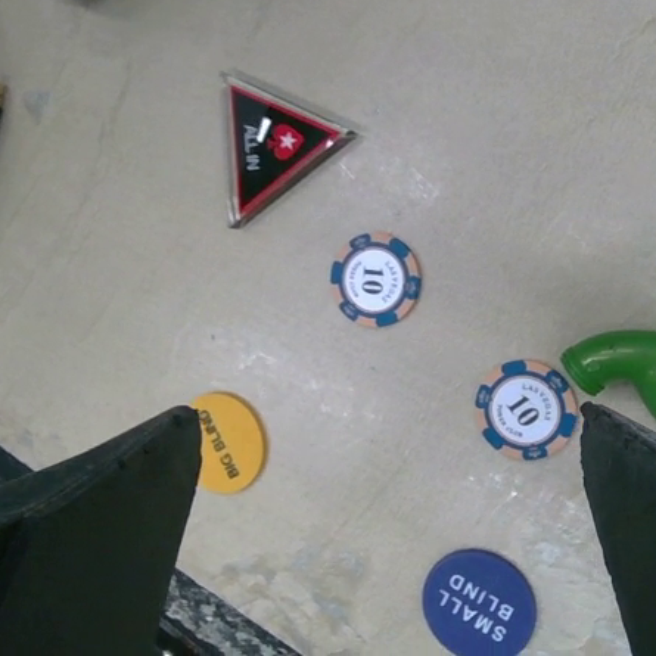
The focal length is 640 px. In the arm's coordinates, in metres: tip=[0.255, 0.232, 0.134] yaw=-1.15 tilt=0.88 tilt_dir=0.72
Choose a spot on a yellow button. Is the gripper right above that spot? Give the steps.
Yellow button: pixel (233, 438)
Spot straight below the gripper: (488, 380)
Gap right in the image ≈ -0.120 m
Gap up in the image ≈ -0.031 m
Image right, in the arm's axes = (cos(yaw), sin(yaw)) = (cos(-1.15), sin(-1.15)) = (0.408, -0.913)
Image up, in the arm's axes = (-sin(yaw), cos(yaw)) = (0.913, 0.408)
Move = gap right × image right + gap up × image up = -0.120 × (0.408, -0.913) + (-0.031) × (0.913, 0.408) = (-0.077, 0.097) m
Goal = tip + move = (0.255, 0.232) + (-0.077, 0.097) = (0.178, 0.329) m
Length of the move = √((-0.077)² + 0.097²) = 0.124 m
Lined up (within 0.02 m)? 0.124 ≥ 0.02, so no
